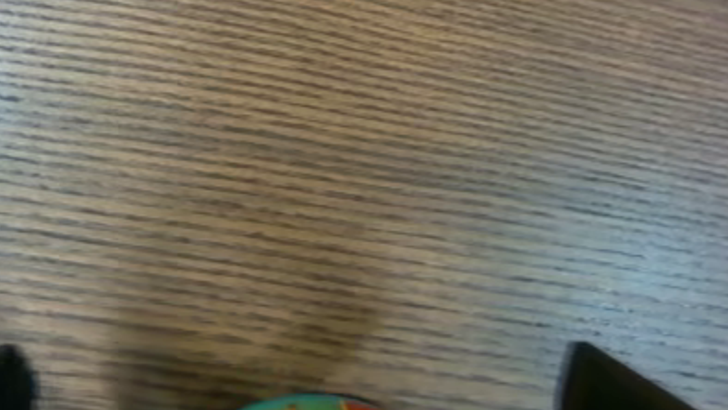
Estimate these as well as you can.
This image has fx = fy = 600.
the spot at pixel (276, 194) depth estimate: 5 inches.
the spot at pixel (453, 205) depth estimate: 5 inches.
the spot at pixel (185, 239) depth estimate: 5 inches.
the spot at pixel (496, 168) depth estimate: 5 inches.
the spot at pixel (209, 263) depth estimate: 5 inches.
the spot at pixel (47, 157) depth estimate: 4 inches.
